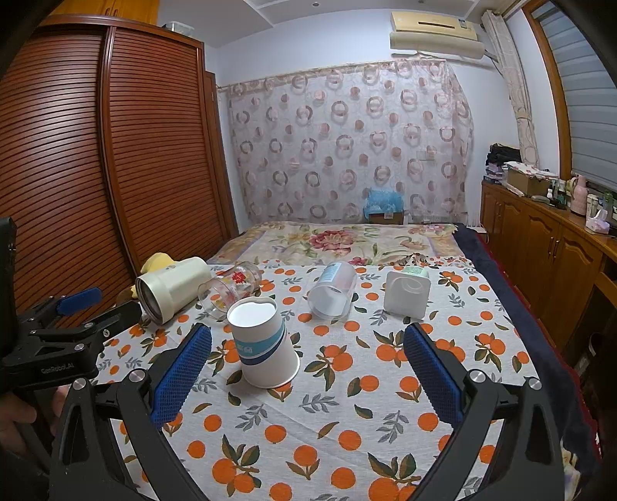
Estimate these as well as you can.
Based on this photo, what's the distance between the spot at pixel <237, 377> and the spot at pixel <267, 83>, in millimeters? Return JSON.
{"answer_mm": 2445}
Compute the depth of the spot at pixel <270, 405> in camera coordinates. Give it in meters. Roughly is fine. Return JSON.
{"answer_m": 0.21}
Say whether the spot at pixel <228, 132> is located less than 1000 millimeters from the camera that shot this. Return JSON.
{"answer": false}
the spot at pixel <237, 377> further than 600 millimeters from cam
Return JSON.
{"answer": false}
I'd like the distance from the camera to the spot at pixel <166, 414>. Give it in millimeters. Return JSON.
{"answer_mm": 59}
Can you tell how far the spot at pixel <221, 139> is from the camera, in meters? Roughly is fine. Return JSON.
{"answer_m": 1.95}
